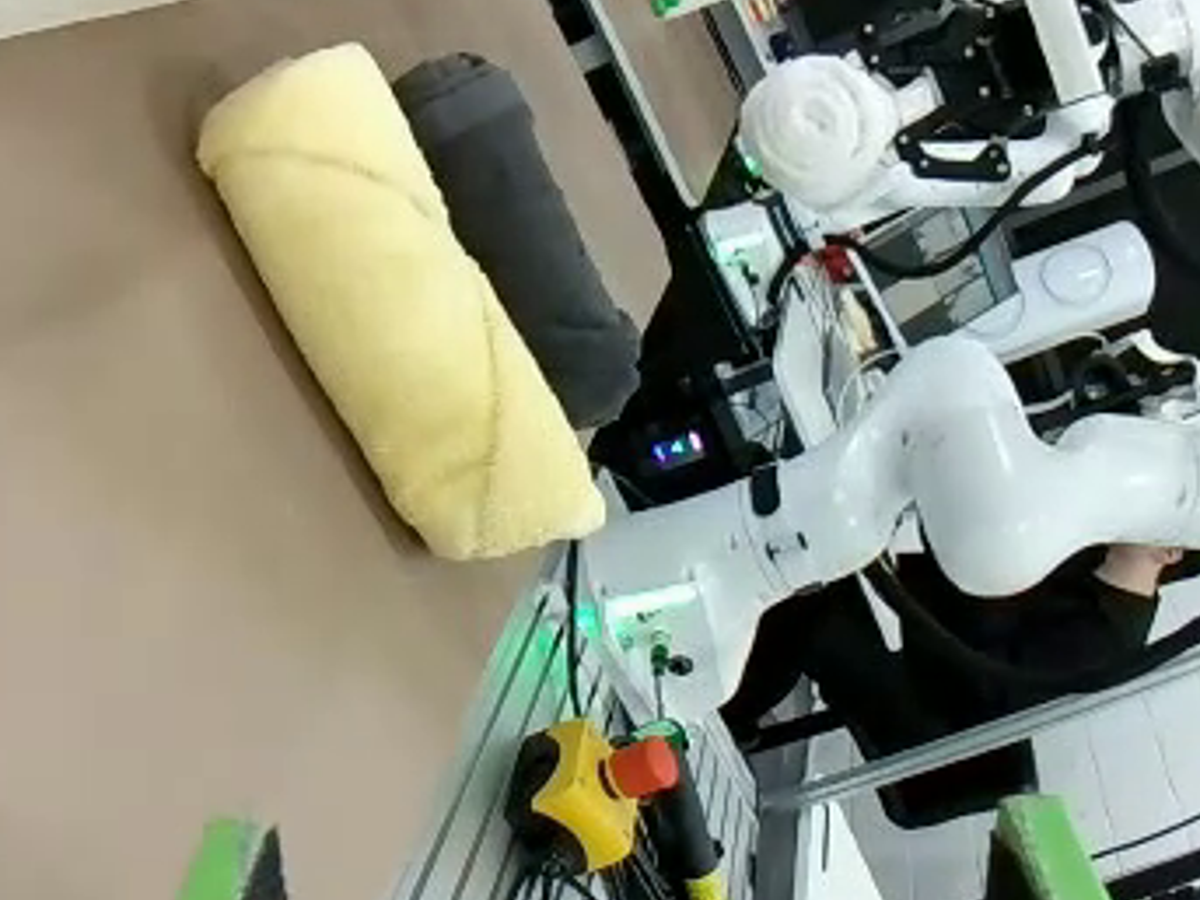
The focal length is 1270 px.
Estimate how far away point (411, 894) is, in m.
0.68
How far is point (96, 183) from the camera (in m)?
0.40
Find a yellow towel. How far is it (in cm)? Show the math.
Location: (400, 327)
Edges: (266, 72), (520, 547)
Span in the image = sqrt((520 - 266)**2 + (547 - 72)**2) = 539 px
Actual span ~ 21.0 cm
Distance from the camera = focal length * actual span / span in the image = 1270 * 21.0 / 539 = 49.5 cm
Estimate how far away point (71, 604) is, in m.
0.33
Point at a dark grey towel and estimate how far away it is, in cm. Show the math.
Location: (463, 103)
Edges: (439, 60), (611, 416)
Span in the image = sqrt((611 - 439)**2 + (416 - 60)**2) = 395 px
Actual span ~ 20.7 cm
Distance from the camera = focal length * actual span / span in the image = 1270 * 20.7 / 395 = 66.6 cm
